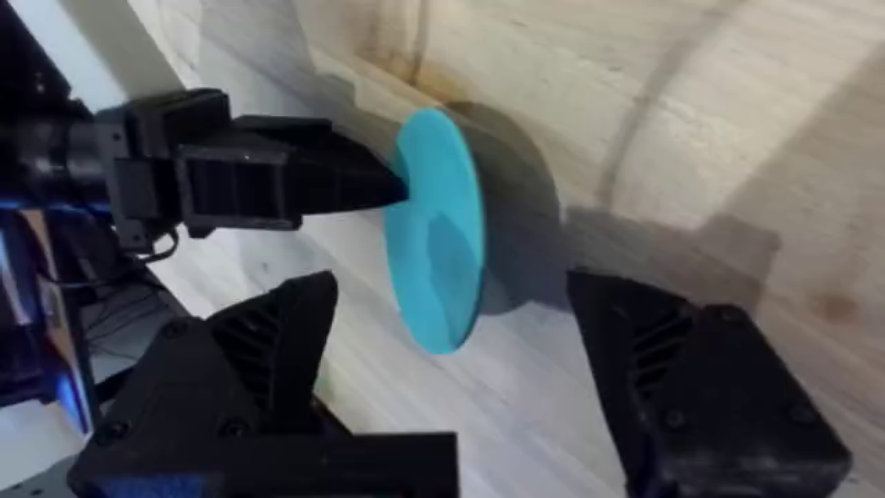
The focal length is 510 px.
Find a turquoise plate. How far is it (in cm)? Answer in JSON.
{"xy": [441, 230], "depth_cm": 23.2}
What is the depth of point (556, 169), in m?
0.219
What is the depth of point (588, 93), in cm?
19.9
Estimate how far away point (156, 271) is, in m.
0.579
